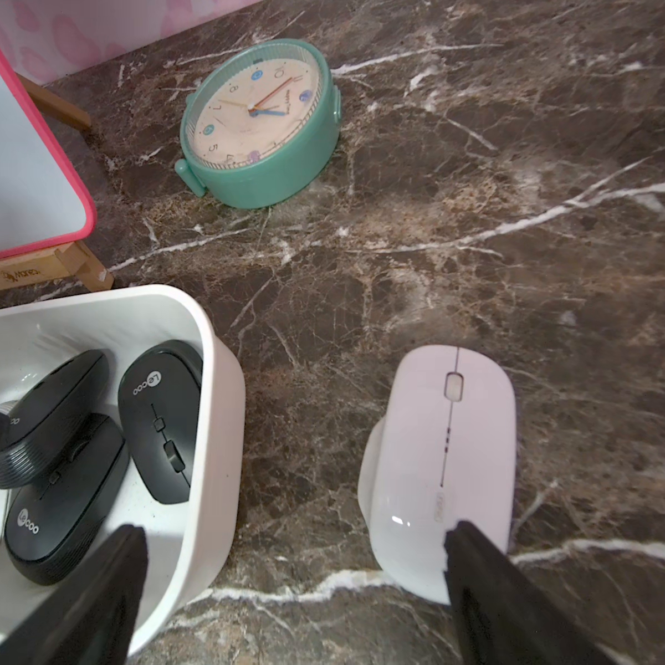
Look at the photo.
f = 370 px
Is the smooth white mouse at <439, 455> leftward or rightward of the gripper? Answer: right
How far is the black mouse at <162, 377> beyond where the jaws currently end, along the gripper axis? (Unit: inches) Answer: 5.2
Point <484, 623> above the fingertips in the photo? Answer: no
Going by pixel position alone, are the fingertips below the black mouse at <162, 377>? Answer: yes
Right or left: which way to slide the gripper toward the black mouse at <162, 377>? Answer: left
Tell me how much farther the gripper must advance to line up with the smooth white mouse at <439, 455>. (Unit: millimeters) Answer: 64
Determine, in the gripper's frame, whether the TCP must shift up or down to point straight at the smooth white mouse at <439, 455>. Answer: down
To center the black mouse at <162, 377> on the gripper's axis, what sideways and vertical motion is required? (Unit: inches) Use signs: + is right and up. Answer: -3.1, -1.5
